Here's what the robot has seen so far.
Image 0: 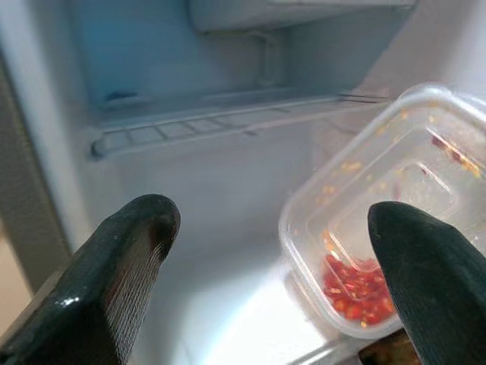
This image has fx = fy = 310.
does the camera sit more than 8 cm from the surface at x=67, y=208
yes
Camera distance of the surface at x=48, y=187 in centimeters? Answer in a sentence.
That's 13.0 cm.
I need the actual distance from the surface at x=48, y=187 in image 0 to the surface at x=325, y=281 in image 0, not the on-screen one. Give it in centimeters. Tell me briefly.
Just about 24.5 cm.
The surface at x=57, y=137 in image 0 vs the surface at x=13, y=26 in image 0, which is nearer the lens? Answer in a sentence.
The closer one is the surface at x=13, y=26 in image 0.
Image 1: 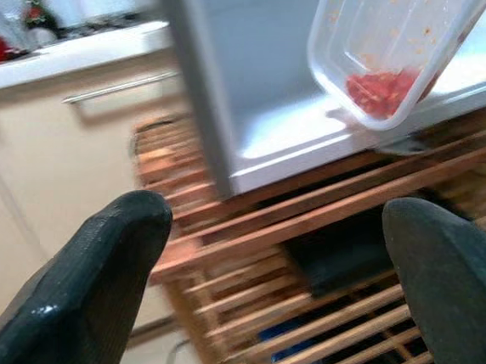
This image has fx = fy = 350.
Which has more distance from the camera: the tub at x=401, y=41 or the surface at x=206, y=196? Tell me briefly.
The surface at x=206, y=196, by depth.
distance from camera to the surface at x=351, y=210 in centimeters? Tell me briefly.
33.3 cm or so.
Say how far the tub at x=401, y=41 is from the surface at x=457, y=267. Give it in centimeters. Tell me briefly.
About 29.2 cm, straight-line.
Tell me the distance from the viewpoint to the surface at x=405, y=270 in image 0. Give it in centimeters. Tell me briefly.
Close to 7.8 cm.
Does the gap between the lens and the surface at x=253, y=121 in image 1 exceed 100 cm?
no
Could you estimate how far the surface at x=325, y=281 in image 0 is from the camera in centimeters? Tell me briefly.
Roughly 29.1 cm.
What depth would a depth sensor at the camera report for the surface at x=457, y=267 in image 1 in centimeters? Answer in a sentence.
It's about 6.6 cm away.
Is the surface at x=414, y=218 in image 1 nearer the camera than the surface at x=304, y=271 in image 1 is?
yes
